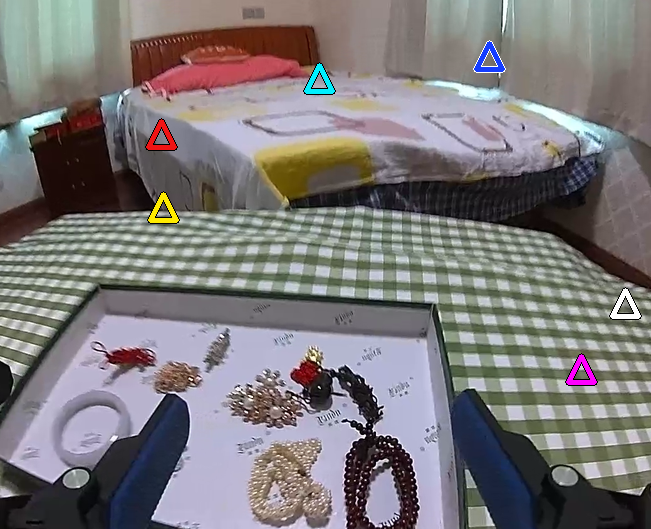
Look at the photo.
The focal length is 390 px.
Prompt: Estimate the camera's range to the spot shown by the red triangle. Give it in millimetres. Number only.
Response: 1094

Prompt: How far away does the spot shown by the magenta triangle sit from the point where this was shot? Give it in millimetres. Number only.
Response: 291

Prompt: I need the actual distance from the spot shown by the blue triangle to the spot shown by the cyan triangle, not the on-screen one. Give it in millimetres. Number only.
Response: 1025

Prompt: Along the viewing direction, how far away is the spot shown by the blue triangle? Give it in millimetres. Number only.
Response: 1509

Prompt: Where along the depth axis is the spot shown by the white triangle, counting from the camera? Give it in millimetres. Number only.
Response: 377

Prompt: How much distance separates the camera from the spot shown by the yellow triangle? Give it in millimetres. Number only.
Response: 1292

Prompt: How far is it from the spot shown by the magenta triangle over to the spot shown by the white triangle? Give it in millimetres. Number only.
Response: 175

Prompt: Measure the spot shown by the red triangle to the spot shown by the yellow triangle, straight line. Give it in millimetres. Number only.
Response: 296

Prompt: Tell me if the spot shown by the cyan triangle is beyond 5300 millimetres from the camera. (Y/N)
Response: N.

